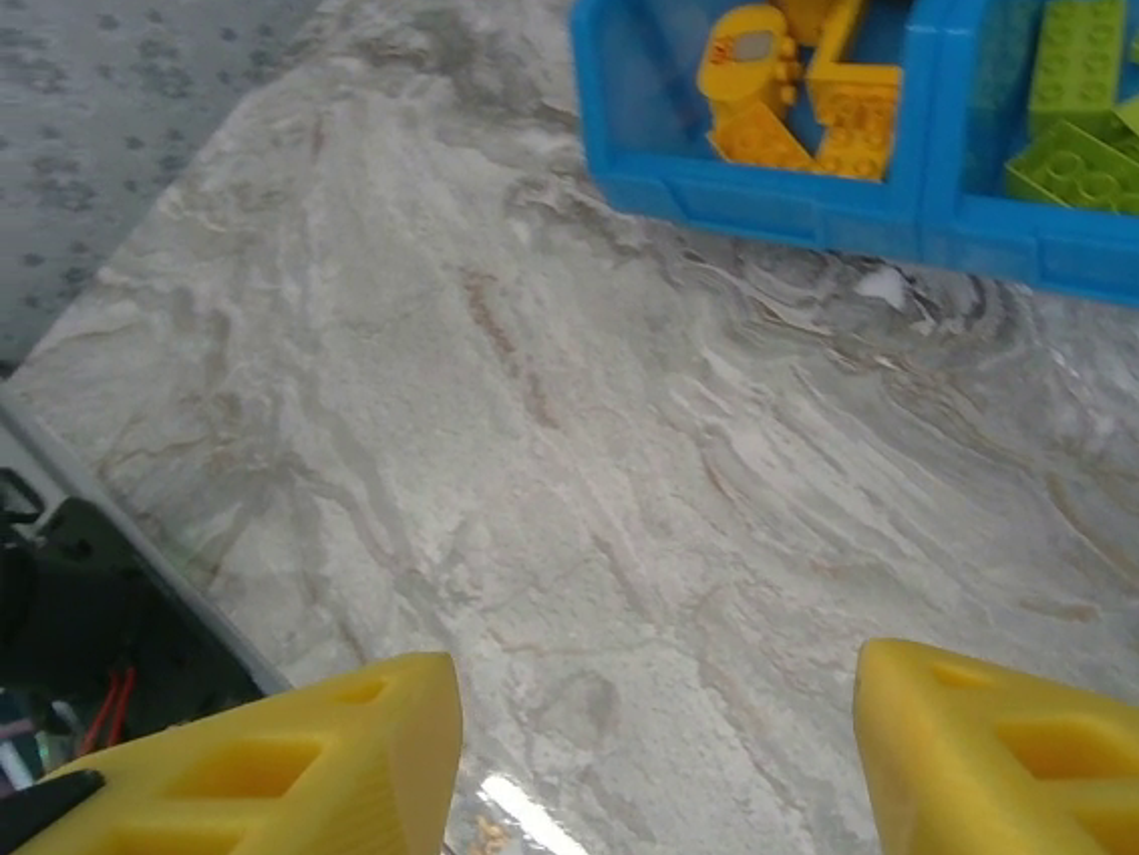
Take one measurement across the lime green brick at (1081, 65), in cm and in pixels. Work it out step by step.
Actual span ≈ 3.2 cm
Endpoints: (1037, 59), (1118, 71)
Span in pixels = sqrt((1118 - 1037)^2 + (71 - 59)^2) = 82 px
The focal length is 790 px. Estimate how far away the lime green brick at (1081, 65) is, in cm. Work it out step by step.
Distance = focal length * actual span / span in pixels = 790 * 3.2 / 82 = 30.8 cm
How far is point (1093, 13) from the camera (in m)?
0.340
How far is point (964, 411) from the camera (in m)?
0.310
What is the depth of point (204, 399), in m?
0.471
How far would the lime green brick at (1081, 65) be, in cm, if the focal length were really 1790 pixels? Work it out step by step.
Distance = focal length * actual span / span in pixels = 1790 * 3.2 / 82 = 69.9 cm
